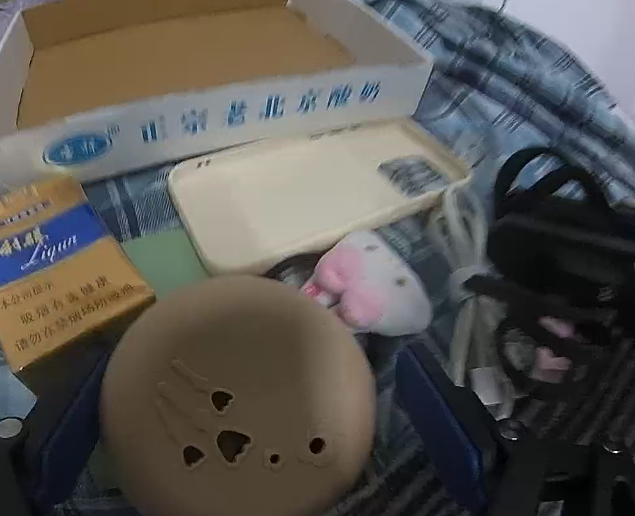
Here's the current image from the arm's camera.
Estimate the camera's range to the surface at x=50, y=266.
The surface at x=50, y=266 sits about 0.108m away.
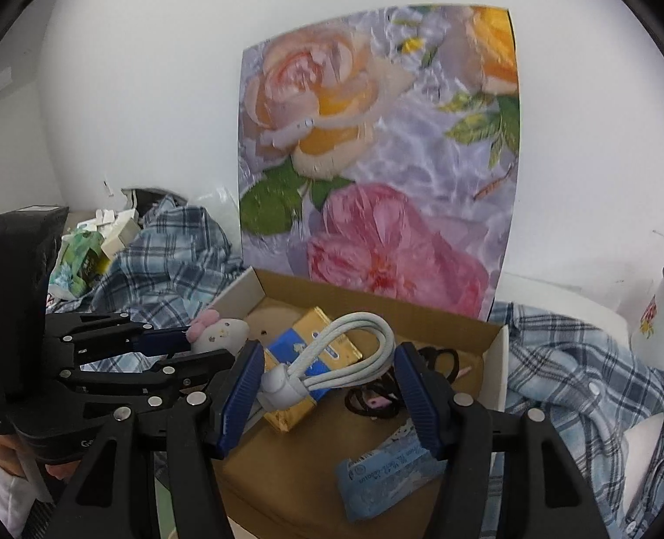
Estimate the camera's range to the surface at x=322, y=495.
The surface at x=322, y=495 sits about 0.123m away.
